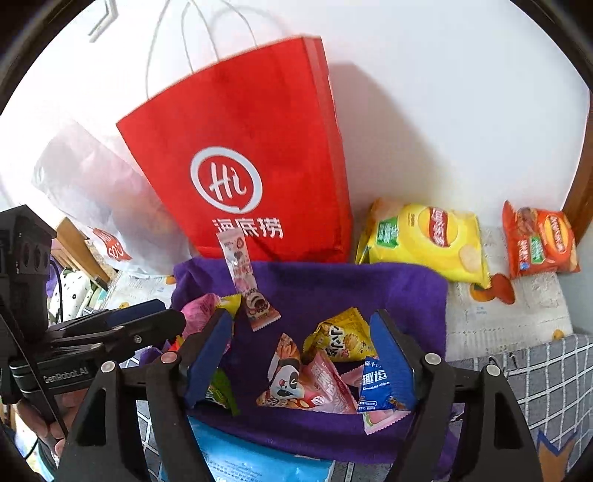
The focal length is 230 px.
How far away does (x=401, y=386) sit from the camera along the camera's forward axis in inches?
2.78

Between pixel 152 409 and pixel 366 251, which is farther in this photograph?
pixel 366 251

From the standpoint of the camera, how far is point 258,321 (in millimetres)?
267

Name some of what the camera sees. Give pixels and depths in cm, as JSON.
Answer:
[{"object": "panda packet", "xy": [285, 377], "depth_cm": 17.2}, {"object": "purple cloth", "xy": [333, 282], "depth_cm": 27.4}, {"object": "blue packet", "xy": [378, 385], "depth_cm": 16.2}, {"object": "yellow packet", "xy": [341, 342], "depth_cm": 19.4}, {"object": "red bag", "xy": [252, 148], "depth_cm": 18.0}, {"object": "long thin packet", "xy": [244, 282], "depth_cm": 25.2}]

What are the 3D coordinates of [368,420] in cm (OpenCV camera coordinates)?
(6.0, 15.0, 15.7)

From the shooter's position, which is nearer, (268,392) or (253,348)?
(268,392)

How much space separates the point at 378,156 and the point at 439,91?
0.128 metres

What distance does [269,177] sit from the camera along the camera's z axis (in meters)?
0.203

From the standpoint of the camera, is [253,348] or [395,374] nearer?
[395,374]

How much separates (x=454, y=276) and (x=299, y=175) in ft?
0.726

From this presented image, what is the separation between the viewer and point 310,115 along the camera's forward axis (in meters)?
0.145

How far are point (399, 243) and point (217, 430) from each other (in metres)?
0.285

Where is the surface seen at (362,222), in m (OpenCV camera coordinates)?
(0.095, -0.046, 0.344)

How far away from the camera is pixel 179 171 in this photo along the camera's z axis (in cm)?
21.5

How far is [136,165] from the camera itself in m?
0.274

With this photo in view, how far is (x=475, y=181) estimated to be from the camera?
0.842 ft

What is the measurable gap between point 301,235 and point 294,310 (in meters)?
0.094

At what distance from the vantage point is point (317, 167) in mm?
182
